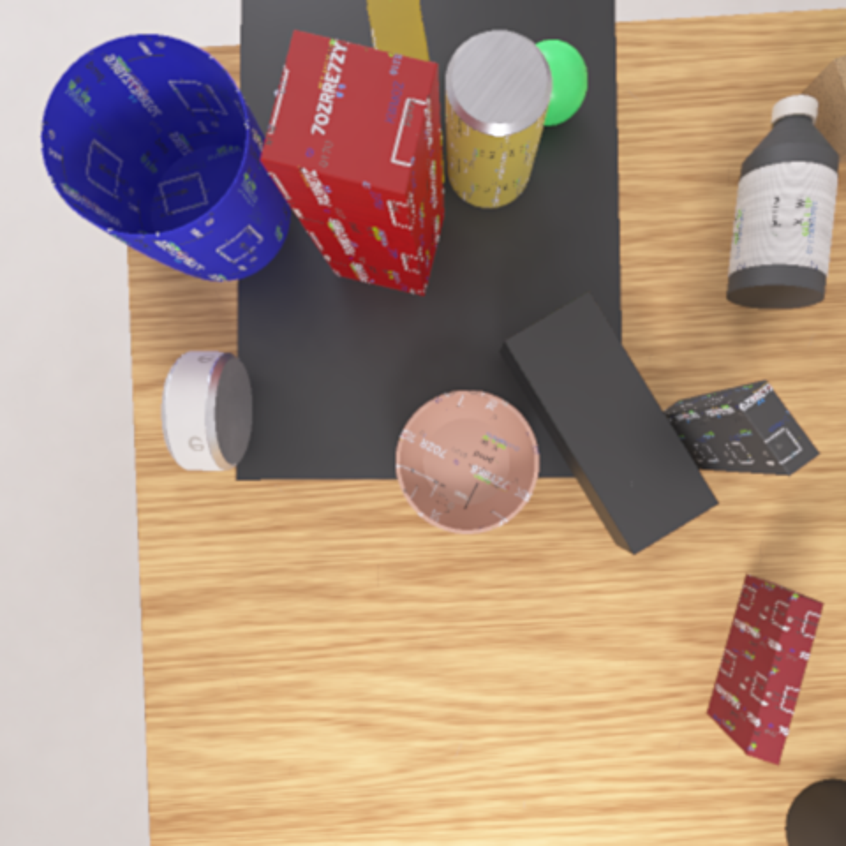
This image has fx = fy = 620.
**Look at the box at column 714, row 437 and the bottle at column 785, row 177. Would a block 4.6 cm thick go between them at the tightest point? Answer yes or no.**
yes

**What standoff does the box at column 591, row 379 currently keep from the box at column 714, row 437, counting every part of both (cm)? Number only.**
1.0

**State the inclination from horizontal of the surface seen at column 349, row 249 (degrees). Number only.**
90

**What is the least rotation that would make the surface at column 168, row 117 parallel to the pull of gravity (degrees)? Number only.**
4

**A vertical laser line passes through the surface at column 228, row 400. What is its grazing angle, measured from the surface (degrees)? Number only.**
0

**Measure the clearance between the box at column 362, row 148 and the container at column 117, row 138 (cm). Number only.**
3.9

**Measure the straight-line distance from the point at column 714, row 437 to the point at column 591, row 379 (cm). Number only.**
9.1

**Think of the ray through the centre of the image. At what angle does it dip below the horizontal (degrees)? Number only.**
86

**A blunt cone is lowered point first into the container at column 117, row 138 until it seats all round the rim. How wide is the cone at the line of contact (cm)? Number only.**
12.4

